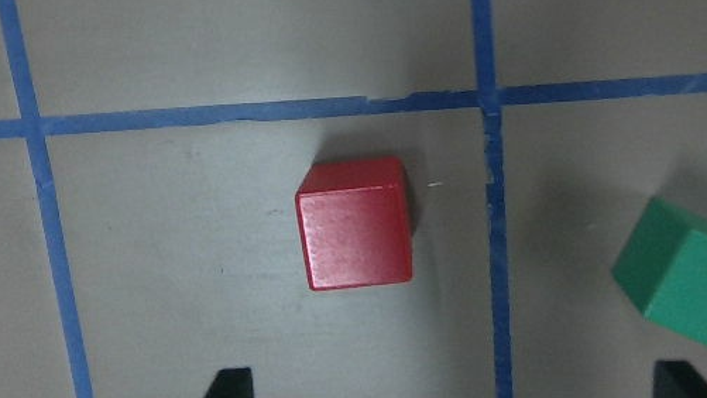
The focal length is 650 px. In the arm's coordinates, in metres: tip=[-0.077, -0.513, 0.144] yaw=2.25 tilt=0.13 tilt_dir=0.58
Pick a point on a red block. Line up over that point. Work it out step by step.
Red block: pixel (352, 203)
Spot straight below the gripper: (428, 193)
Error right in the picture ≈ -0.032 m
Error up in the picture ≈ 0.009 m
Picture right, in the arm's axes = (cos(yaw), sin(yaw)) = (cos(2.25), sin(2.25)) = (-0.628, 0.778)
Picture up, in the arm's axes = (-sin(yaw), cos(yaw)) = (-0.778, -0.628)
Move = error right × picture right + error up × picture up = -0.032 × (-0.628, 0.778) + 0.009 × (-0.778, -0.628) = (0.013, -0.031) m
Goal = tip + move = (-0.077, -0.513) + (0.013, -0.031) = (-0.064, -0.544) m
Distance to move = √(0.013² + (-0.031)²) = 0.034 m
Lined up before moving (within 0.02 m)? 0.034 ≥ 0.02, so no
